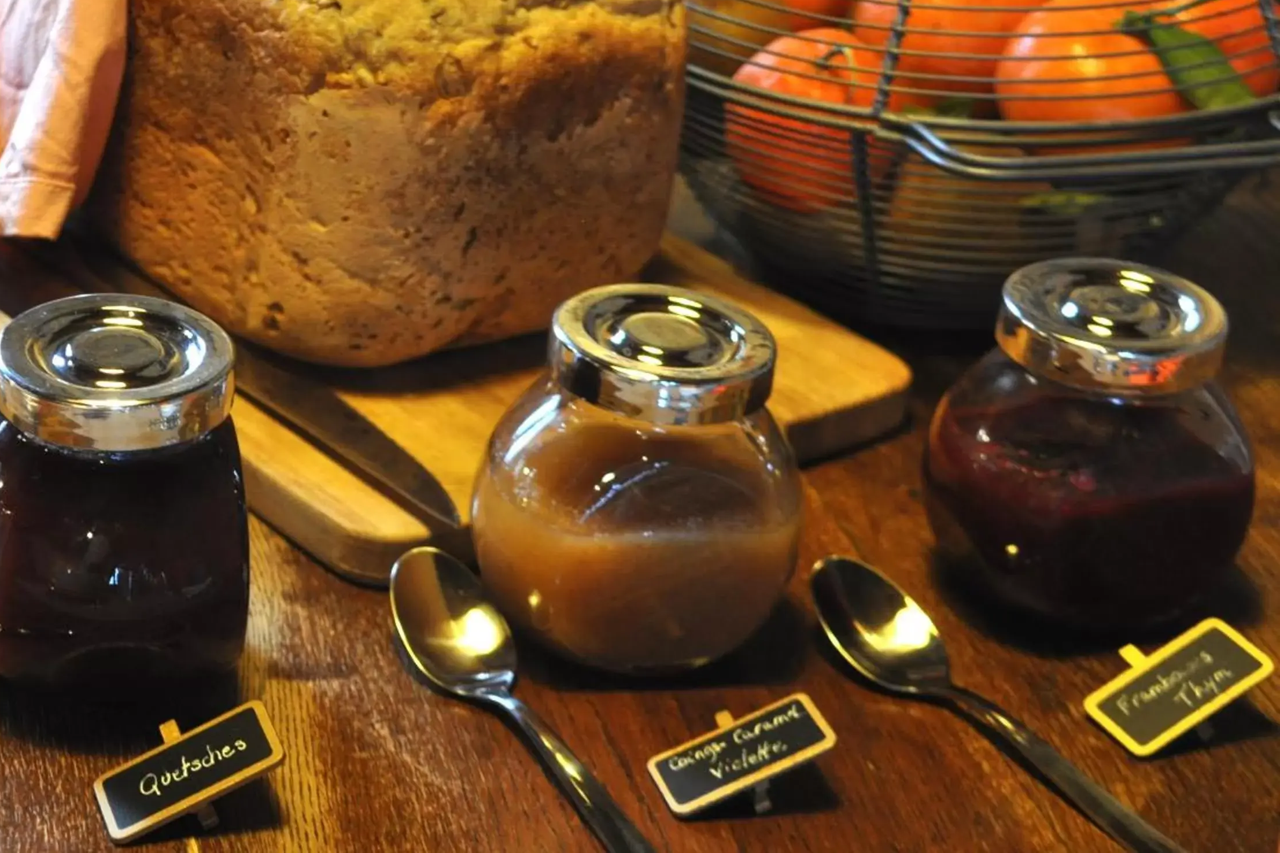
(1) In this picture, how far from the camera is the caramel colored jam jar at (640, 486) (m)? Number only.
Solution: 0.639
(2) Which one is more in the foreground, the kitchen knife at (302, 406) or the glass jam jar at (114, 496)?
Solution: glass jam jar
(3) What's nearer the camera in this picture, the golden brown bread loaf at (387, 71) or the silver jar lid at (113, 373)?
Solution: silver jar lid
